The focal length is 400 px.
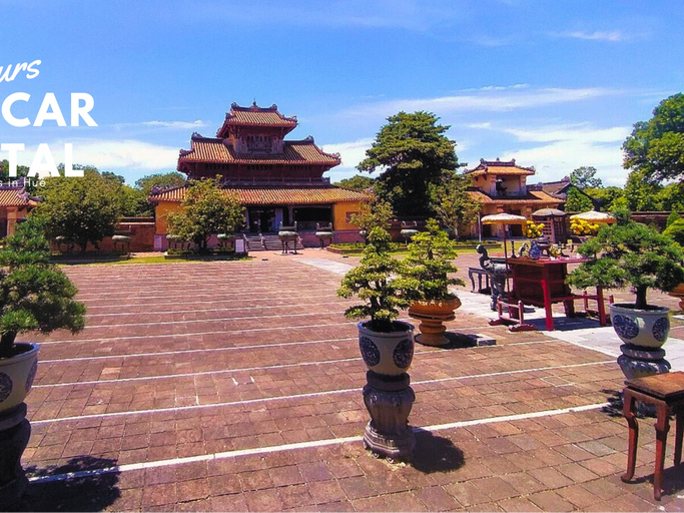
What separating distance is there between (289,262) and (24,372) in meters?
18.3

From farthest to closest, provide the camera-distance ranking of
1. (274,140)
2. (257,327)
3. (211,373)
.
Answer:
(274,140)
(257,327)
(211,373)

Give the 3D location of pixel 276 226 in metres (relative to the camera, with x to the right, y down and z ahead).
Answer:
(-5.57, -2.53, 33.67)

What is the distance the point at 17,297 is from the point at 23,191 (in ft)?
110

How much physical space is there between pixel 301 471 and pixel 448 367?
326cm

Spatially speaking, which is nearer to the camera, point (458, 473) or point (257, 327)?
point (458, 473)

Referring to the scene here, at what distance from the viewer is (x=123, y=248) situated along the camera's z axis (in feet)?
92.9

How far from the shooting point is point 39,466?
133 inches

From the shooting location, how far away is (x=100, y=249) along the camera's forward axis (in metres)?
27.7

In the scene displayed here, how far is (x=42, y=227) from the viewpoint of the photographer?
12.0 feet

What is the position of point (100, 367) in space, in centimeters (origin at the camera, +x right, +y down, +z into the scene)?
(-374, 171, 605)

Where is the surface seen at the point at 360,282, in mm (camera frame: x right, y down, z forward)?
(177, 251, 3913)

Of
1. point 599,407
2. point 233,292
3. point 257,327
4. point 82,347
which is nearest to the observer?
point 599,407

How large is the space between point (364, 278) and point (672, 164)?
1386 inches

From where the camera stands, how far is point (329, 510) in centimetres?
287

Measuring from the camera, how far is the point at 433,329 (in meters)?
7.02

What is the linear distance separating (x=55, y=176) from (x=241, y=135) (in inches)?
611

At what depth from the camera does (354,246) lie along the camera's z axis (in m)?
28.4

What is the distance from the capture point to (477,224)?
3782 cm

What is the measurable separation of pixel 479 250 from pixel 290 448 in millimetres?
7199

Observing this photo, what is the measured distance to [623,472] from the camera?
11.1ft

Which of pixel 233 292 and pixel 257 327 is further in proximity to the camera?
pixel 233 292

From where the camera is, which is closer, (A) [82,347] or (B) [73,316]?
(B) [73,316]
